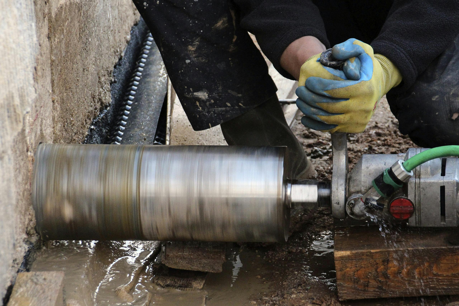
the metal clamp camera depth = 1078 mm
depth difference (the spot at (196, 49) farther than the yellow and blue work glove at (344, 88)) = 215 mm
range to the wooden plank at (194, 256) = 1157 mm
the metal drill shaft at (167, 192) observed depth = 1066 mm
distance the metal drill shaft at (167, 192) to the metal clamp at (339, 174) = 280 mm
